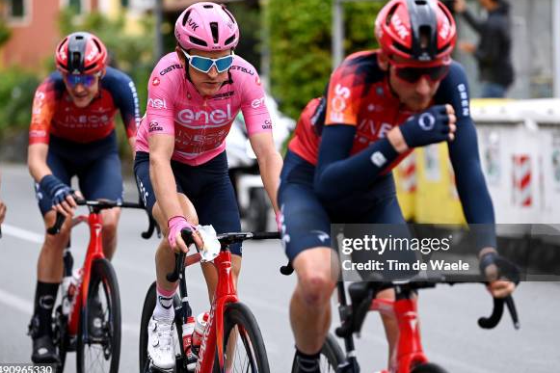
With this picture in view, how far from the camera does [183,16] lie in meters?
5.95

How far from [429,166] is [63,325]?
22.0ft

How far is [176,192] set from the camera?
5.94m

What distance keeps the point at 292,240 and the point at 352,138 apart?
1.61 feet

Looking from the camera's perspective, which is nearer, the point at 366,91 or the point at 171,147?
the point at 366,91

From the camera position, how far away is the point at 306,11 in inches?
813

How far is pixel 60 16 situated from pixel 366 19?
18.6 m

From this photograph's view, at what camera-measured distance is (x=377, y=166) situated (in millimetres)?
4454

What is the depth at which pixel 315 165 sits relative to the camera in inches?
207

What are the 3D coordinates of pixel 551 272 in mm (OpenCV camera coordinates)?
(2440, 770, 11793)

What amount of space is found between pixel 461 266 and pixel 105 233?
6.87 ft

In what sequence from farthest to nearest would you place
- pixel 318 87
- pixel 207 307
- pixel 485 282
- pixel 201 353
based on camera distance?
1. pixel 318 87
2. pixel 207 307
3. pixel 201 353
4. pixel 485 282

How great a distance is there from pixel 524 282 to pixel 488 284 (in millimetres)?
7097

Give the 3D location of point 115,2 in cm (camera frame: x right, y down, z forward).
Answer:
(-500, -559, 3984)

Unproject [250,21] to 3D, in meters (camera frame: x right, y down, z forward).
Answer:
(-0.65, -3.60, 28.70)

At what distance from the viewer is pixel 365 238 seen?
5.23m

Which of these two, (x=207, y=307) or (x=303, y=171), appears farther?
(x=207, y=307)

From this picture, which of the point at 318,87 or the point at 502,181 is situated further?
the point at 318,87

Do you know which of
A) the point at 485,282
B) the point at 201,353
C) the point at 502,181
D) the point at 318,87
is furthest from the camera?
the point at 318,87

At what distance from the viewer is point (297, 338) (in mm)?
5148

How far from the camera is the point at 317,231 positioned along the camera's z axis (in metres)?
4.97

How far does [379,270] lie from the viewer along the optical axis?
16.9 ft

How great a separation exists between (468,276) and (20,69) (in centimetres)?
2990
